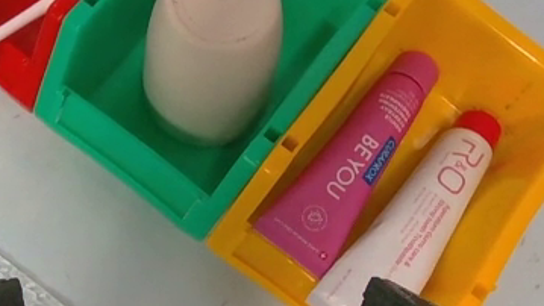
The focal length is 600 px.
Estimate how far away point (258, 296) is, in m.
0.349
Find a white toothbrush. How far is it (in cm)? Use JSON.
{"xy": [0, 32], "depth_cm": 31.9}
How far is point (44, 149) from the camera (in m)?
0.361
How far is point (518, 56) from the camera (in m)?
0.299
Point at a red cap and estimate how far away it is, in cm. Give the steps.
Location: (481, 126)
Endpoints: (462, 114), (501, 135)
Size in pixels = sqrt((501 - 462)^2 + (135 - 114)^2) = 44 px
Real size: about 2.5 cm
Depth = focal length * real size / size in pixels = 600 * 2.5 / 44 = 34.1 cm
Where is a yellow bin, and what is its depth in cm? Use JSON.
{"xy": [531, 85], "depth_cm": 30.8}
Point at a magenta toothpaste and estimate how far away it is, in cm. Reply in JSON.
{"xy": [349, 168], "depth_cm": 31.5}
